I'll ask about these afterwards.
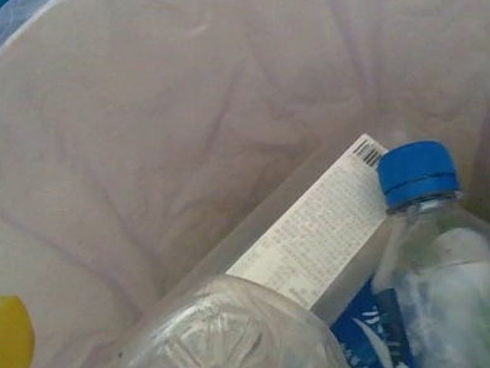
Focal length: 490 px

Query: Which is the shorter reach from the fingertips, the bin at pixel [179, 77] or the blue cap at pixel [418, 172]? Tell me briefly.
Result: The blue cap.
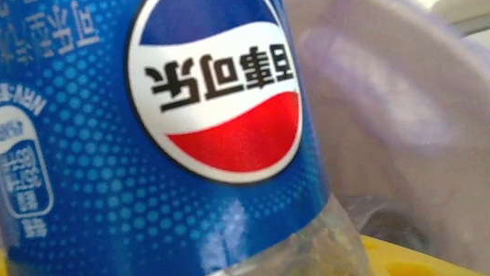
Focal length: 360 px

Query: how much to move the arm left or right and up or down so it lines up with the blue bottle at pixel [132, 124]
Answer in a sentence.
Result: You'd go 11 mm left and 48 mm up.
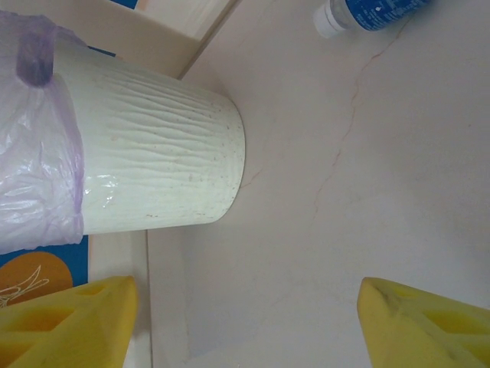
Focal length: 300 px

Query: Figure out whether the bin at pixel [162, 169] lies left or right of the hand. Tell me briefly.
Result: Hmm, left.
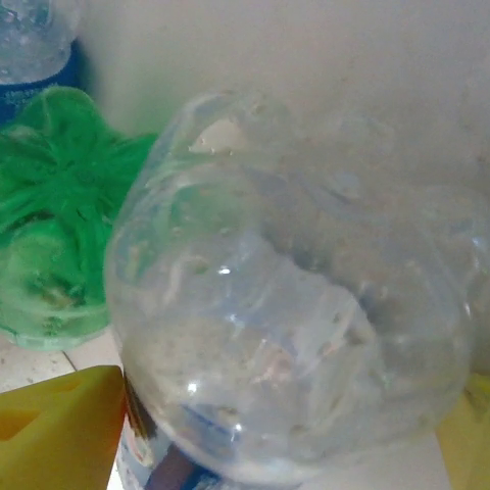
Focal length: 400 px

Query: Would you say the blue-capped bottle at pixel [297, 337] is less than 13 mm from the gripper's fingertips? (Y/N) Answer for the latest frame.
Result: N
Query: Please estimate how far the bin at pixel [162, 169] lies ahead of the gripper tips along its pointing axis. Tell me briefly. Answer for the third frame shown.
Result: Around 259 mm to go.
